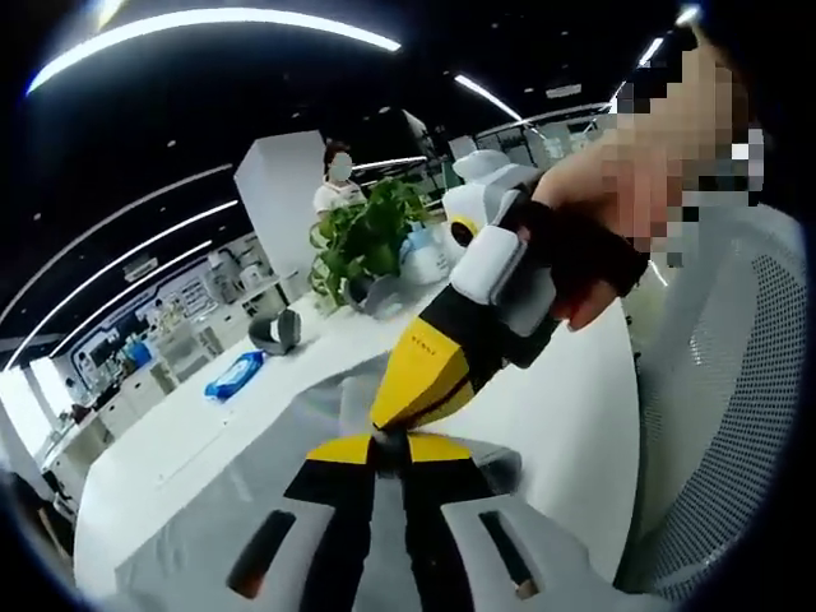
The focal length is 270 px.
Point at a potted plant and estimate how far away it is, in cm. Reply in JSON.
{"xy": [358, 239], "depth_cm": 63.2}
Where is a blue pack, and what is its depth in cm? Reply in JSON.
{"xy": [247, 364], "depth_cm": 59.5}
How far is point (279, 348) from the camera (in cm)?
62.7
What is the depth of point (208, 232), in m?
4.694
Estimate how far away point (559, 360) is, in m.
0.271
